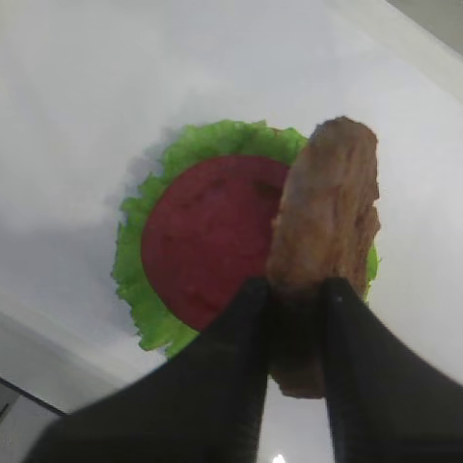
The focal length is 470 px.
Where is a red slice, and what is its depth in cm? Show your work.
Pixel: (210, 242)
Opposite edges: (187, 324), (225, 157)
Size in the image = sqrt((225 - 187)**2 + (324 - 157)**2) = 171 px
Actual size ~ 7.8 cm
Distance = focal length * actual size / size in the image = 470 * 7.8 / 171 = 21.4 cm
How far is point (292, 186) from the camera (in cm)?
11.8
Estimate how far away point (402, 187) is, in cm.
24.4
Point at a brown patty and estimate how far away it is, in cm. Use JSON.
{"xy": [325, 232], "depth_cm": 11.5}
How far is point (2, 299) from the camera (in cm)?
22.4
